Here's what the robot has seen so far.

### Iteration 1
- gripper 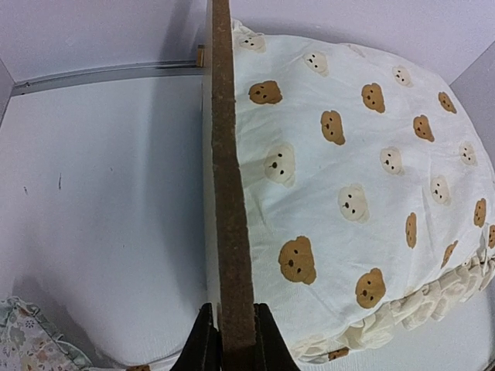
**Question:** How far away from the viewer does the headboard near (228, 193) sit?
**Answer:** about 9 cm

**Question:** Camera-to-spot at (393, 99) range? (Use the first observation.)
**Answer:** about 29 cm

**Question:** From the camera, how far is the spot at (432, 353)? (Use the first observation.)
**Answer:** about 30 cm


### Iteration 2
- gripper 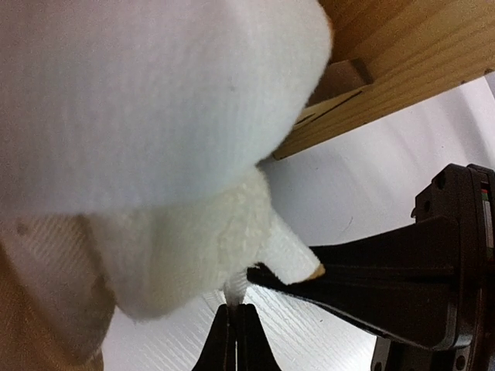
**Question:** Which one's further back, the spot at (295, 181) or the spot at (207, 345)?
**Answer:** the spot at (295, 181)

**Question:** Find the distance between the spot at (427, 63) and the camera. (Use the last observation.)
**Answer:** about 5 cm

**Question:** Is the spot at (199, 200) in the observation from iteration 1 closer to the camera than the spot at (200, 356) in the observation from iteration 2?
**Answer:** no

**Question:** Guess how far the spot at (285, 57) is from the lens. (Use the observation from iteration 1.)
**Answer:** about 28 cm

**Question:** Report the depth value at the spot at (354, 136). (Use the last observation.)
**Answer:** about 18 cm

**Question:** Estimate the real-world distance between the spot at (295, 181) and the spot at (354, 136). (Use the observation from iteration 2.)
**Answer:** about 6 cm

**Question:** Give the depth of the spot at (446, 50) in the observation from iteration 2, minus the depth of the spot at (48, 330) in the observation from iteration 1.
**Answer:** -16 cm

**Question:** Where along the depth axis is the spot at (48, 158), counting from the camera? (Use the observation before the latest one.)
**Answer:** about 33 cm

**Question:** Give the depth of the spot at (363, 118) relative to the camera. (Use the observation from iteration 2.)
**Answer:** about 8 cm

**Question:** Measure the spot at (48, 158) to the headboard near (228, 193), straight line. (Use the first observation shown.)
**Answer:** about 38 cm

